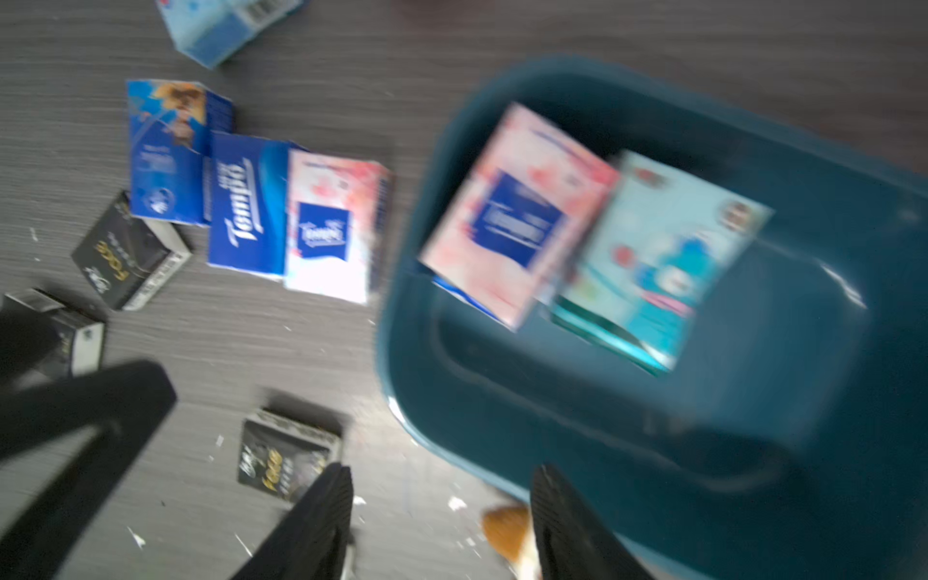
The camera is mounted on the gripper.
Query: Suppose a robot labels objects in order along a horizontal pass, and the teal pack located at (663, 260) gets a later label than the pink pack located at (516, 211). Did it start at the left or right?
Result: left
Query: Suppose the image were accidentally flipped horizontally. Would the pink pack located at (516, 211) then show up to the right or left of the teal pack located at (663, 260)?
Result: right
